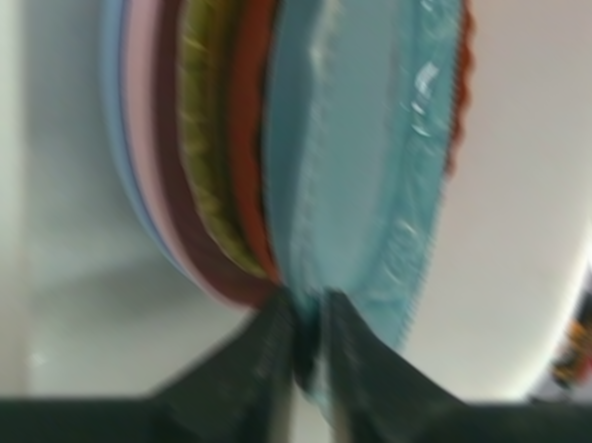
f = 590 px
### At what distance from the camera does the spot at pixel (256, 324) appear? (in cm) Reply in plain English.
11.4 centimeters or so.

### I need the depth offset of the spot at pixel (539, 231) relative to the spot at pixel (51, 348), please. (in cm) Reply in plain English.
Roughly 9.7 centimeters.

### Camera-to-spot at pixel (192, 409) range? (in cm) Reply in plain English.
It's 7.4 centimeters away.

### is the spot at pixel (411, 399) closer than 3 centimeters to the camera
no

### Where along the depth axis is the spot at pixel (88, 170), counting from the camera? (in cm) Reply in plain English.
19.7 centimeters, roughly.

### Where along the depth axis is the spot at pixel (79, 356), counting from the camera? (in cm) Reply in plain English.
About 22.2 centimeters from the camera.

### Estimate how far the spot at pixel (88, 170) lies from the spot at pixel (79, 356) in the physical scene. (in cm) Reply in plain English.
roughly 7.3 centimeters

